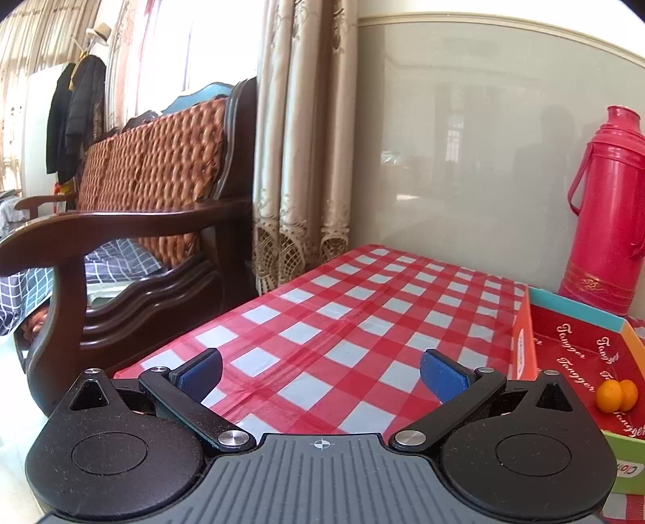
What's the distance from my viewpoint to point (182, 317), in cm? 61.3 cm
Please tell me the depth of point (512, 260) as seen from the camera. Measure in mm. 511 mm
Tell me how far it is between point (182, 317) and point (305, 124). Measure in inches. 18.9 in
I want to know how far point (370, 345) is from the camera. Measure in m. 0.291 m
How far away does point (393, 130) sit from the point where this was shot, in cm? 57.5 cm
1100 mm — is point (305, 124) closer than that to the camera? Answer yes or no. yes
